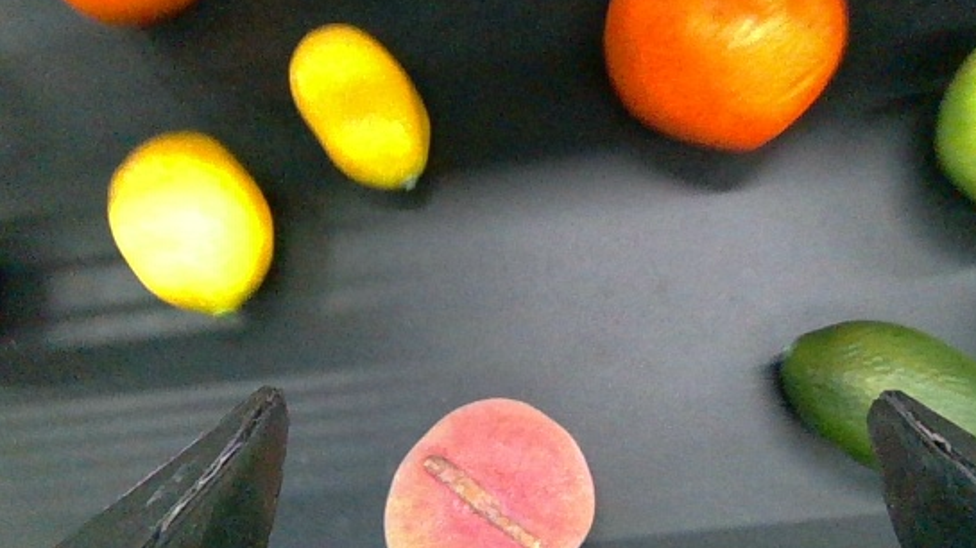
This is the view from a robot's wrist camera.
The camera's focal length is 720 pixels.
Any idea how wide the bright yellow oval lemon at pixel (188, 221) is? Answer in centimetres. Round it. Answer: approx. 8 cm
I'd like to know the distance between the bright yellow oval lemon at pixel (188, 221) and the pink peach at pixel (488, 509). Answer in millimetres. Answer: approx. 162 mm
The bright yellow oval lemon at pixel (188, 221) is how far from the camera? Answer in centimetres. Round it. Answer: approx. 28 cm
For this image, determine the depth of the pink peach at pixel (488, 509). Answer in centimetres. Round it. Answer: approx. 25 cm
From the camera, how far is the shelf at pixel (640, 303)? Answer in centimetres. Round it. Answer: approx. 30 cm
